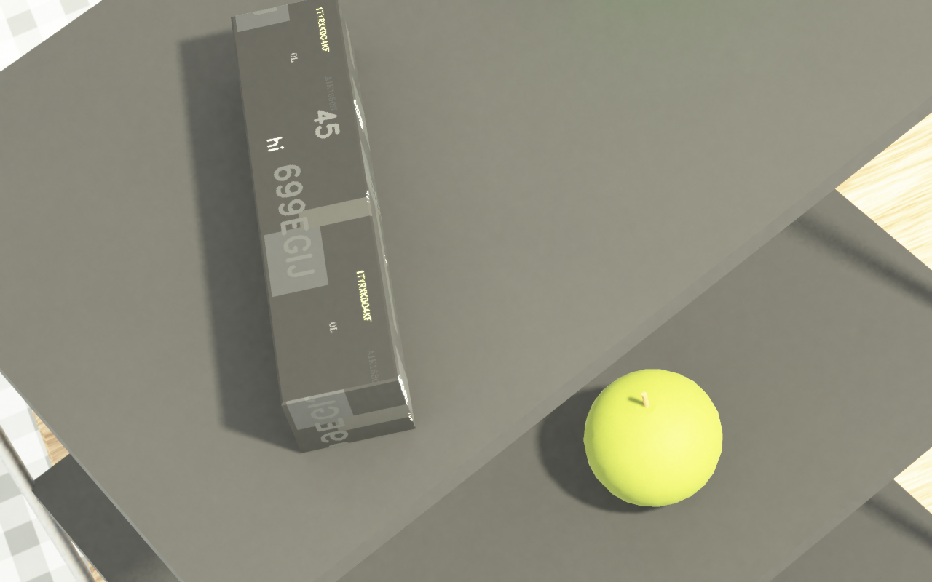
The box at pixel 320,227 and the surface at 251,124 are six centimetres apart.
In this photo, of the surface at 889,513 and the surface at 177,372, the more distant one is the surface at 889,513.
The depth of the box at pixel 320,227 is one hundred centimetres.
